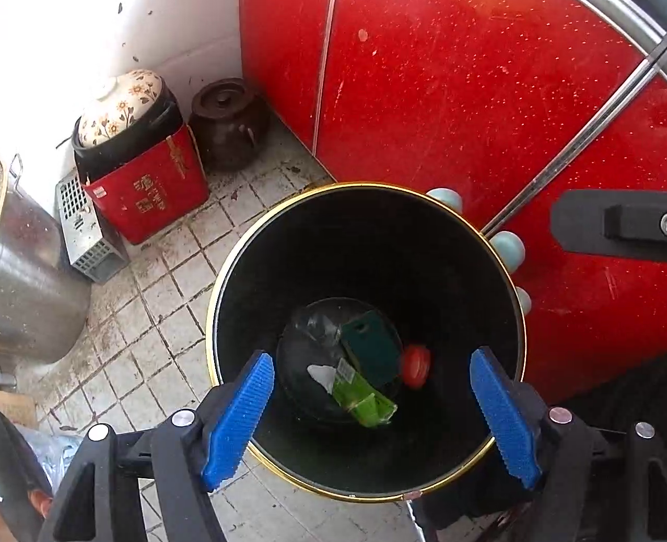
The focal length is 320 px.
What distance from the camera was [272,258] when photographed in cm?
27.6

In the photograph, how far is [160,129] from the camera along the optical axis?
53.3 cm

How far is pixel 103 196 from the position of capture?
54.2 cm

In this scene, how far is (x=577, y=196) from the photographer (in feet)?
0.24

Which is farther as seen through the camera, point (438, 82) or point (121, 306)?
point (121, 306)

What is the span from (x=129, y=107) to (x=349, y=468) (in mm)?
691

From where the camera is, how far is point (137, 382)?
62.5 centimetres

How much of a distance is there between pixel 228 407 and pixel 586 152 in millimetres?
329

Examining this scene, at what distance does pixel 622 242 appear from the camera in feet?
0.20

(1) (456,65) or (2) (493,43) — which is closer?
(2) (493,43)

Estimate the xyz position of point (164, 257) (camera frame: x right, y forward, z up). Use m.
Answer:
(-0.432, 0.739, 0.034)

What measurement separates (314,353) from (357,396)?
0.09 meters

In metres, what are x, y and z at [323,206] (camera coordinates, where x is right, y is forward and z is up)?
(-0.009, 0.263, 0.053)

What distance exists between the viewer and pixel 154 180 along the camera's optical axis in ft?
2.00

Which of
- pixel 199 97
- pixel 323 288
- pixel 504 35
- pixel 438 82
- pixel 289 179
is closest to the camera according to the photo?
pixel 504 35

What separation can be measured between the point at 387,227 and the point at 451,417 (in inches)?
7.78

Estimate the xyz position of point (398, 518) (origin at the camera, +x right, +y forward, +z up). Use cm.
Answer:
(13.0, 56.0, -56.7)

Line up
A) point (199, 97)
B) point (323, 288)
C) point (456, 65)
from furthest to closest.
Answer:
point (199, 97) > point (323, 288) > point (456, 65)

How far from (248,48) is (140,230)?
0.54 m

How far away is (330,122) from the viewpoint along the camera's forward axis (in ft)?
1.87

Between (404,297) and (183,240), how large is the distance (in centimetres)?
61.4

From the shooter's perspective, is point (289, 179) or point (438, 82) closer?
point (438, 82)

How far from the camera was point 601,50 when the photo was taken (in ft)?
0.46
